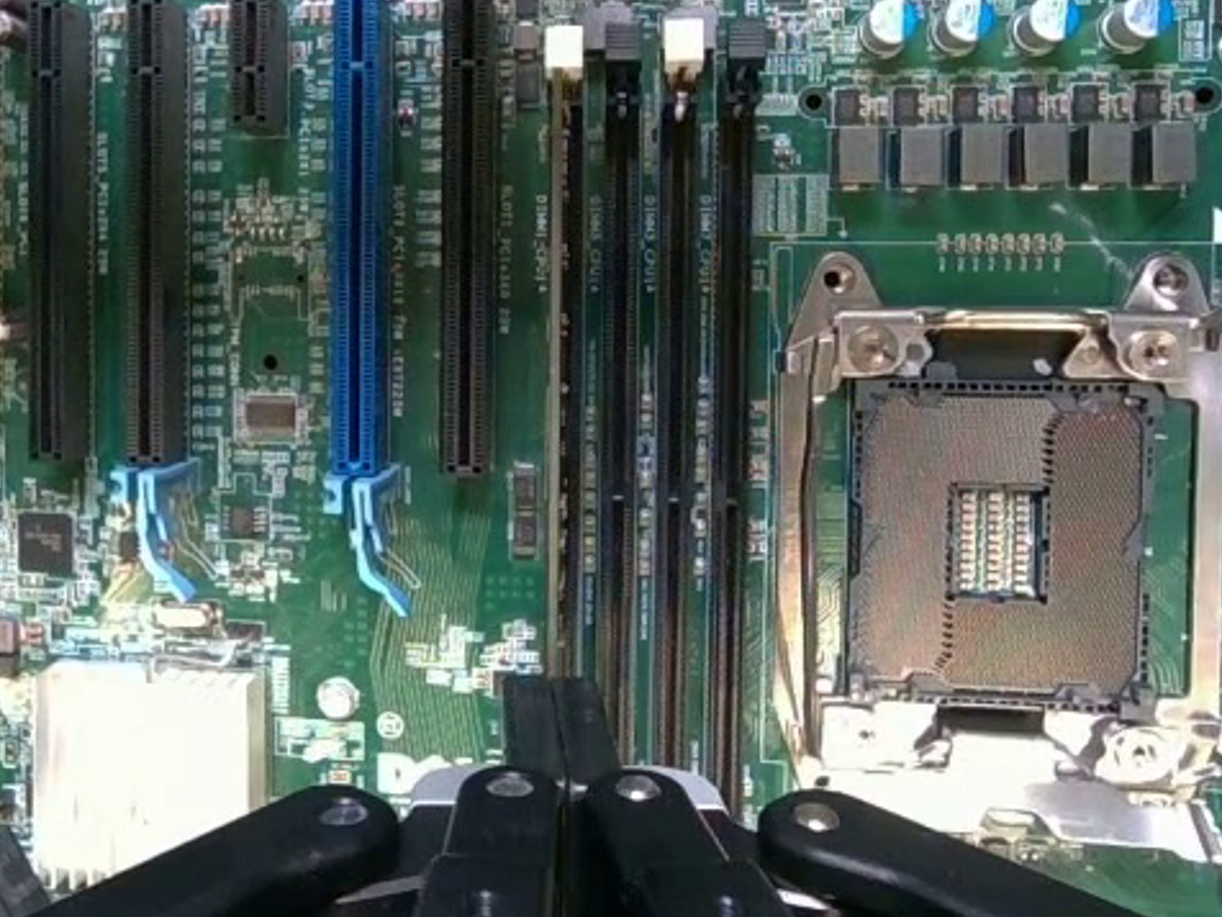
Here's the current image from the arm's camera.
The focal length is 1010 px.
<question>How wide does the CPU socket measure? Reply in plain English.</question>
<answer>I'd estimate 0.049 m.</answer>
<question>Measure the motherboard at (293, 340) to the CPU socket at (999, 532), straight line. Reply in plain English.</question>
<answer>0.136 m or so.</answer>
